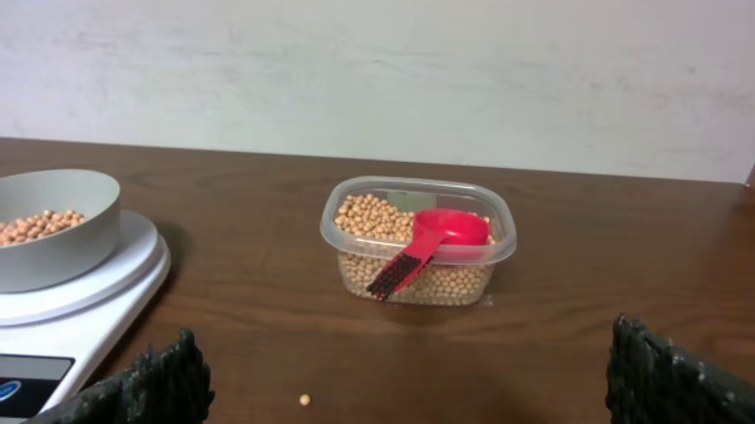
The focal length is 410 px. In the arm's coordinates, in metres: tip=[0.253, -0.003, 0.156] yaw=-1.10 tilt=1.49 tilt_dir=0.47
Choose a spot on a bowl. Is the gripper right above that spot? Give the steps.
Bowl: at (45, 261)
Where the gripper would land: below the image
Error right in the image ≈ -0.229 m
Error up in the image ≈ 0.154 m
Image right, in the arm's axes = (cos(yaw), sin(yaw)) = (cos(-1.10), sin(-1.10)) = (0.454, -0.891)
Image up, in the arm's axes = (-sin(yaw), cos(yaw)) = (0.891, 0.454)
Move = error right * image right + error up * image up = -0.229 * (0.454, -0.891) + 0.154 * (0.891, 0.454) = (0.033, 0.274) m
Goal = tip + move = (0.253, -0.003) + (0.033, 0.274) = (0.286, 0.271) m
Distance to move = sqrt(0.033^2 + 0.274^2) = 0.276 m
Lined up (within 0.02 m)? 0.276 >= 0.02, so no
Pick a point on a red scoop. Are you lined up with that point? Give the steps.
Red scoop: at (460, 227)
Where the gripper would land: below the image
Error right in the image ≈ 0.058 m
Error up in the image ≈ 0.234 m
Image right, in the arm's axes = (cos(yaw), sin(yaw)) = (cos(-1.10), sin(-1.10)) = (0.454, -0.891)
Image up, in the arm's axes = (-sin(yaw), cos(yaw)) = (0.891, 0.454)
Move = error right * image right + error up * image up = 0.058 * (0.454, -0.891) + 0.234 * (0.891, 0.454) = (0.235, 0.055) m
Goal = tip + move = (0.253, -0.003) + (0.235, 0.055) = (0.488, 0.052) m
Distance to move = sqrt(0.235^2 + 0.055^2) = 0.241 m
Lined up (within 0.02 m)? 0.241 >= 0.02, so no
